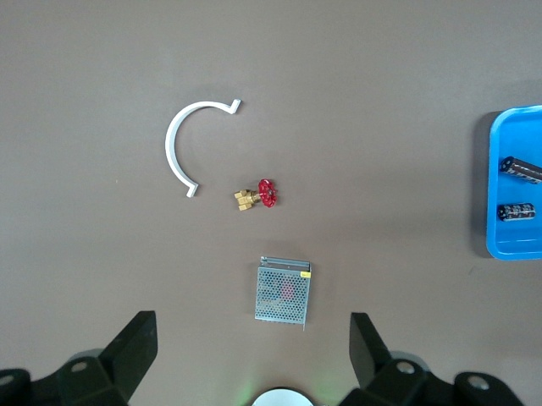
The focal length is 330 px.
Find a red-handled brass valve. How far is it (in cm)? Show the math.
Pixel: (266, 194)
Endpoints: (235, 197), (275, 192)
Size in pixels = sqrt((275 - 235)^2 + (197 - 192)^2) = 40 px
Actual size ≈ 7.4 cm
Depth = focal length * actual size / size in pixels = 330 * 7.4 / 40 = 61.0 cm
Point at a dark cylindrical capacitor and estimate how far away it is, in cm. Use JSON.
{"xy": [529, 172], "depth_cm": 54.5}
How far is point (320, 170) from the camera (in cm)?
60.5
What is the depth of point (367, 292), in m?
0.65
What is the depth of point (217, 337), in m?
0.70
